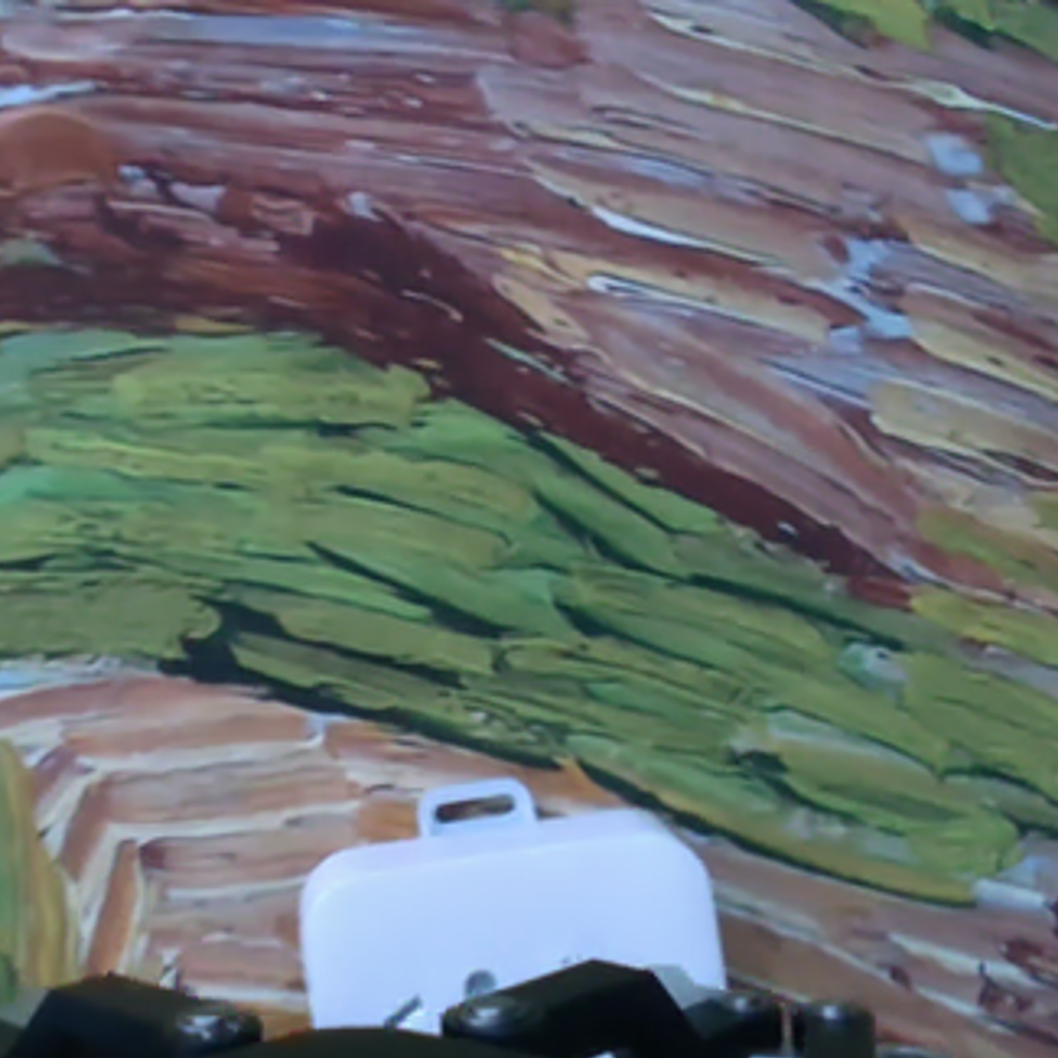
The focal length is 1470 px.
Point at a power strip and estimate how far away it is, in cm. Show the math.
Position in the image: (512, 913)
Edges: (302, 925), (709, 869)
Size in the image = √((709 - 302)² + (925 - 869)²) = 411 px
Physical size ≈ 7.1 cm
Depth = focal length · physical size / size in the image = 1470 · 7.1 / 411 = 25.4 cm
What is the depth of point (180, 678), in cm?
28.1
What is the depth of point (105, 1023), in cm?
14.2
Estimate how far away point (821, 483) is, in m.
0.29
